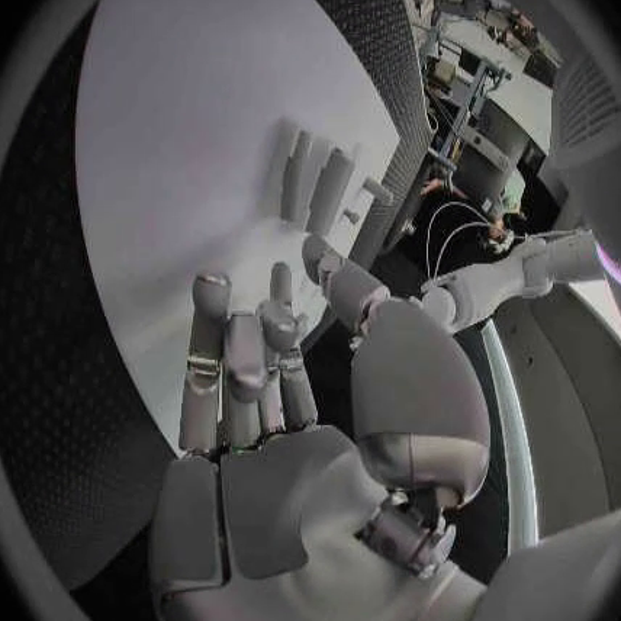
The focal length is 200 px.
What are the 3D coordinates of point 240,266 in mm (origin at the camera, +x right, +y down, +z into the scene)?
(-56, -28, 148)

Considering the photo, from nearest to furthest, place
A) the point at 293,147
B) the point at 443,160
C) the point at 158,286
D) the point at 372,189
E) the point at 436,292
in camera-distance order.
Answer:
the point at 158,286
the point at 293,147
the point at 372,189
the point at 436,292
the point at 443,160

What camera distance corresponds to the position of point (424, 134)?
1.252 feet

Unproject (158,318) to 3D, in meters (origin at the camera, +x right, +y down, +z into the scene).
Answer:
(-0.097, 0.004, 0.102)

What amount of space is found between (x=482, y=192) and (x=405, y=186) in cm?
83.1

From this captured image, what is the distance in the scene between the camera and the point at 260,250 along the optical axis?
0.159 meters

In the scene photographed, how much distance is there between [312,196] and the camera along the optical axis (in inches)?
6.07

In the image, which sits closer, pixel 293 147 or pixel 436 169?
pixel 293 147

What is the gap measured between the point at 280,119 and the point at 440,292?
15.12 inches

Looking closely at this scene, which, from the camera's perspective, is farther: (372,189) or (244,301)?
(372,189)

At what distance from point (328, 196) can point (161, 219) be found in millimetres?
120

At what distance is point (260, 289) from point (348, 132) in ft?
0.503

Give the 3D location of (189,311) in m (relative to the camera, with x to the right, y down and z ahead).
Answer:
(-0.087, 0.000, 0.125)

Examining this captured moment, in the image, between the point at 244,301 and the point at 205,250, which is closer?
the point at 205,250

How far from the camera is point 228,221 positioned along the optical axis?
4.55 inches

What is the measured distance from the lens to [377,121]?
0.604 feet

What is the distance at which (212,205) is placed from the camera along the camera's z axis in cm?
9.9

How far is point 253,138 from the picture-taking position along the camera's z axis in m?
0.095

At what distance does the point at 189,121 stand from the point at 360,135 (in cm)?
17.8

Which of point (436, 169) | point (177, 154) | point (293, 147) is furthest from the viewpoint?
point (436, 169)

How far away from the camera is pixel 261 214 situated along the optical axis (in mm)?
136

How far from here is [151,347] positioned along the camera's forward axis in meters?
0.106

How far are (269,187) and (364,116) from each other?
13.1 cm
